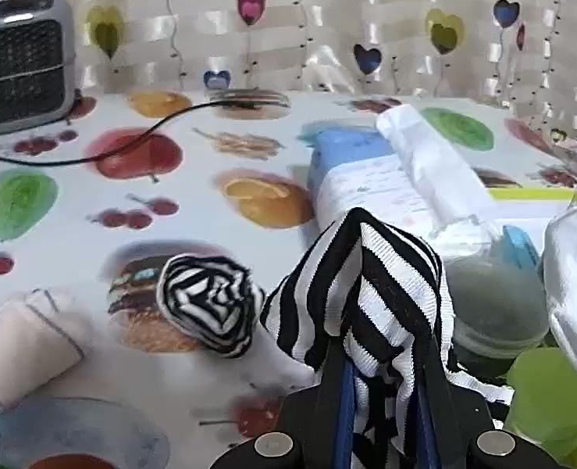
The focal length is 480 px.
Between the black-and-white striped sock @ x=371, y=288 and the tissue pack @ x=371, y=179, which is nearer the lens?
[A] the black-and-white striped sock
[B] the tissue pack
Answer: A
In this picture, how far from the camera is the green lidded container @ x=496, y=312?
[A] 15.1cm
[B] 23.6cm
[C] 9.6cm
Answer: B
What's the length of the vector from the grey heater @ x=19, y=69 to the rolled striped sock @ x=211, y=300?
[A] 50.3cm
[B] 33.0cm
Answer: B
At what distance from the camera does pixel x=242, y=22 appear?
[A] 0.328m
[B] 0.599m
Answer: B
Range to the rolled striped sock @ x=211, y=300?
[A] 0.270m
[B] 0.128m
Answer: A
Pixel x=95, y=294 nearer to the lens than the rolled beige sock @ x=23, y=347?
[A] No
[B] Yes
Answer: A
